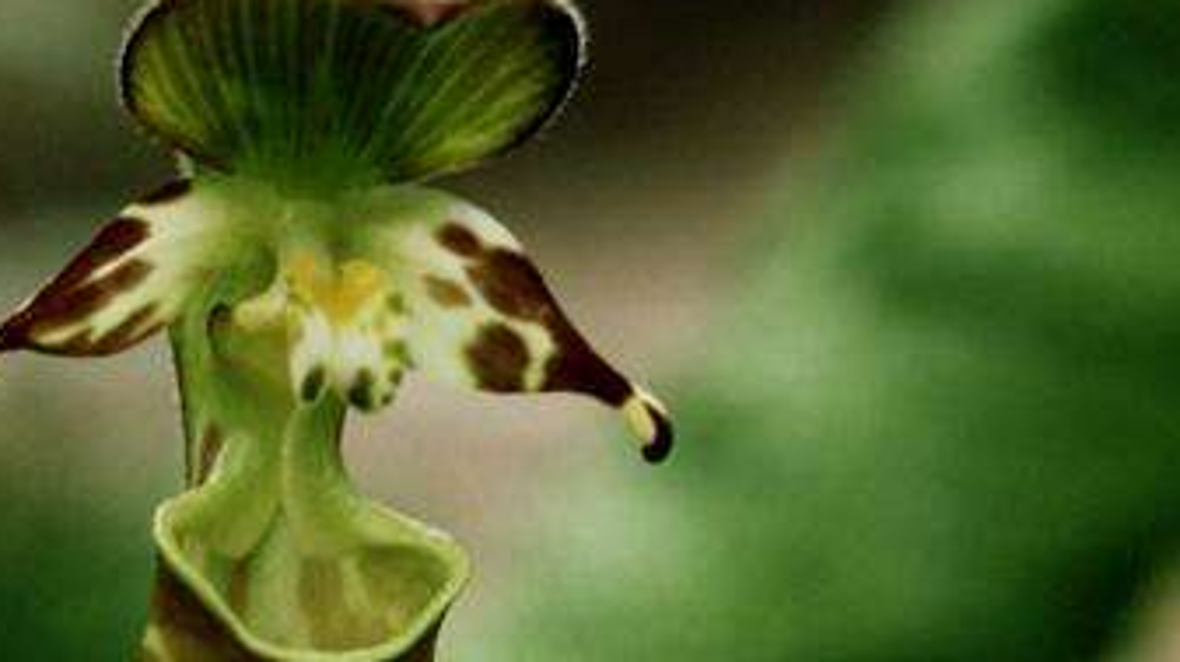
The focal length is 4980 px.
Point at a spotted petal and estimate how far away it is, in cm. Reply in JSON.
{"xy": [491, 309], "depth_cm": 21.9}
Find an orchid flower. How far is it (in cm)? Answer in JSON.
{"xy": [309, 348], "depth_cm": 21.8}
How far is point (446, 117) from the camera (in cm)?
21.7
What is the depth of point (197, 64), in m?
0.212
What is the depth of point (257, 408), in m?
0.221
